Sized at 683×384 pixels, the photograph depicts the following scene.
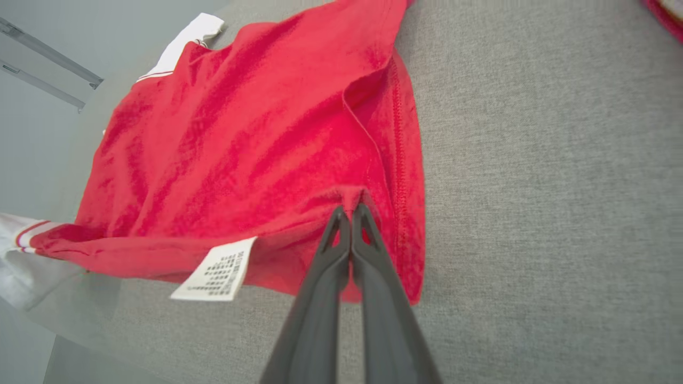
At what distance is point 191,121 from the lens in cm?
25.4

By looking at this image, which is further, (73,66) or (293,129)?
(73,66)

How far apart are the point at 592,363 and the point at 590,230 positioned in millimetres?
59

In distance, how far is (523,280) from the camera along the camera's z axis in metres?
0.128

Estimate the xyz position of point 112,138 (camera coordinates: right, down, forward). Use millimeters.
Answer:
(-287, -64, 323)

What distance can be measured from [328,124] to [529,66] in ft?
0.431

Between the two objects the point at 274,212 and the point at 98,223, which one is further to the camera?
the point at 98,223

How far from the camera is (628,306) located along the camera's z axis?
10.9 centimetres

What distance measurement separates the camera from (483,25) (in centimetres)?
17.9

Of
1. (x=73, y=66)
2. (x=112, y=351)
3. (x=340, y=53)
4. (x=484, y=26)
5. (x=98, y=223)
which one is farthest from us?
(x=73, y=66)

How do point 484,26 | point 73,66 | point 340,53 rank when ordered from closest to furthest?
point 484,26, point 340,53, point 73,66

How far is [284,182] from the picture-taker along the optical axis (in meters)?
0.198

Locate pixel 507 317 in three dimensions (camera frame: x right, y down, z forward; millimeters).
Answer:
(82, 62, 127)

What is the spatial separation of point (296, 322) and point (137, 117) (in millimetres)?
380

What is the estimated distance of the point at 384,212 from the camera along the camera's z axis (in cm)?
15.5

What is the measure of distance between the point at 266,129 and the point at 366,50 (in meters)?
0.099

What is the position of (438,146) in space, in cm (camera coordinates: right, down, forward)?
(6.1, -2.7, 16.3)

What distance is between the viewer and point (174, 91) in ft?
0.985

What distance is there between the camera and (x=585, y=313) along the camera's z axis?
115mm

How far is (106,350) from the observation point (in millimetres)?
249

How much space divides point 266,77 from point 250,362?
9.02 inches

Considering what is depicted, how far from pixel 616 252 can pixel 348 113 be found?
16.3cm

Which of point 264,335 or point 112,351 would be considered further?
point 112,351
